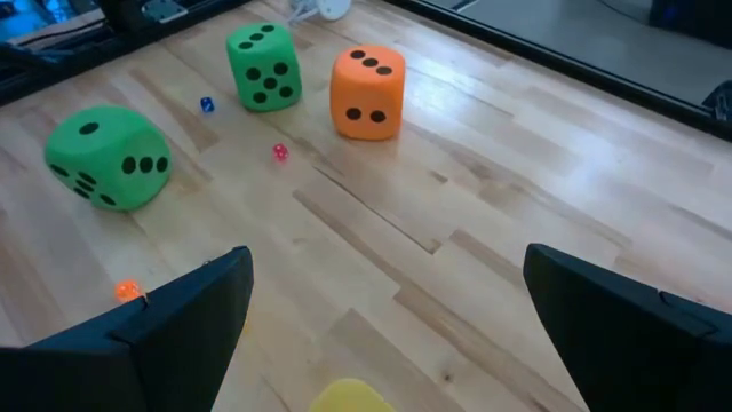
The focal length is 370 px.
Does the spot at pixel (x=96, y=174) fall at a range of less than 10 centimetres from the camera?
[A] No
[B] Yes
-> [A] No
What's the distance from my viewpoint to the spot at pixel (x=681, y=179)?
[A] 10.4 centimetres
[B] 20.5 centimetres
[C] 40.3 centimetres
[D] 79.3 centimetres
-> [C] 40.3 centimetres
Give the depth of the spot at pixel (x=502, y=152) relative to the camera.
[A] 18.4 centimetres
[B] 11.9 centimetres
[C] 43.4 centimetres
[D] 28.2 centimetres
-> [C] 43.4 centimetres
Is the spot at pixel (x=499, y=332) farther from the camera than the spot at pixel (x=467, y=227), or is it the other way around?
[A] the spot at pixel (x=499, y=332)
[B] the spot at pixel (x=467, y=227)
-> [B] the spot at pixel (x=467, y=227)
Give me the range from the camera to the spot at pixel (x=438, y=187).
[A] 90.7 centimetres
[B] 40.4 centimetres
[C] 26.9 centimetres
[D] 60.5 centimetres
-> [B] 40.4 centimetres
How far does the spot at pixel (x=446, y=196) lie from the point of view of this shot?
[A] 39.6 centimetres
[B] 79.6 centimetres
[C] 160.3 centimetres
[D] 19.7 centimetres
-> [A] 39.6 centimetres
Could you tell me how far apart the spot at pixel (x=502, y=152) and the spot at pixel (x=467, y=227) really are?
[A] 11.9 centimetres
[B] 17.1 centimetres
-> [A] 11.9 centimetres
